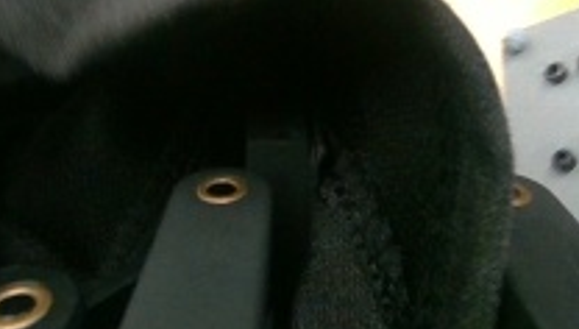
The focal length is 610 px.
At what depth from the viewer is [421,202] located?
82 millimetres

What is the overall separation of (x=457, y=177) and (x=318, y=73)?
0.119 feet

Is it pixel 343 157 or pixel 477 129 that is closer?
pixel 477 129

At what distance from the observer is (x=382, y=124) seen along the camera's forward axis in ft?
0.298

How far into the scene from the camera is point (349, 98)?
9.7cm

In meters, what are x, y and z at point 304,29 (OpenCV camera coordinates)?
(0.003, -0.022, 0.096)

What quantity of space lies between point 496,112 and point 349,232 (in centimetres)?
2.8

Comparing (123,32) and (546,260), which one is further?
(123,32)

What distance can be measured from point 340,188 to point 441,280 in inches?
0.93

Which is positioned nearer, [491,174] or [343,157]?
[491,174]

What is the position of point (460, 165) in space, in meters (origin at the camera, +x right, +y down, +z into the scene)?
(0.022, 0.000, 0.077)

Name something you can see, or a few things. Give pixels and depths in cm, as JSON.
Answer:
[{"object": "black garment", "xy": [48, 26], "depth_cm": 11.3}]

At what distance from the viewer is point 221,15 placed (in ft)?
0.317

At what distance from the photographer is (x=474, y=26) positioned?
289 millimetres

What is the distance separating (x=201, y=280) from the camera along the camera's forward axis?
2.56 inches

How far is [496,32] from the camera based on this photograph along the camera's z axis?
11.28 inches

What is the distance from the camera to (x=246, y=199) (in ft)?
0.259

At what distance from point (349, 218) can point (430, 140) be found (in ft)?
0.058
